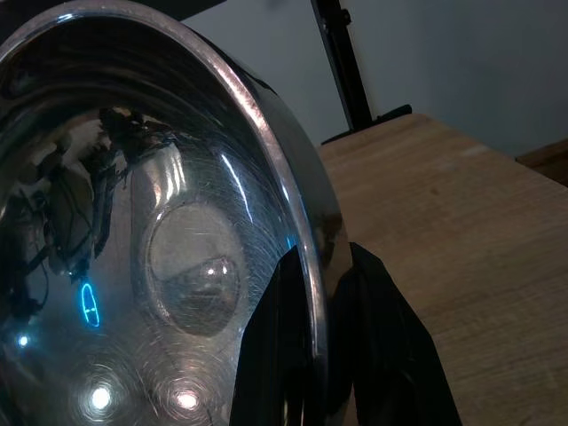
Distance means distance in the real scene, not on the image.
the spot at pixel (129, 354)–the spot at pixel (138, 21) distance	12.7cm
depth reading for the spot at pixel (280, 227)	11.3cm
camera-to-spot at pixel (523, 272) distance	21.6cm
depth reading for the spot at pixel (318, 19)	82.0cm
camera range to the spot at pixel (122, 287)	15.2cm
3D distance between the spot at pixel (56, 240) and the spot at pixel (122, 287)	3.6cm
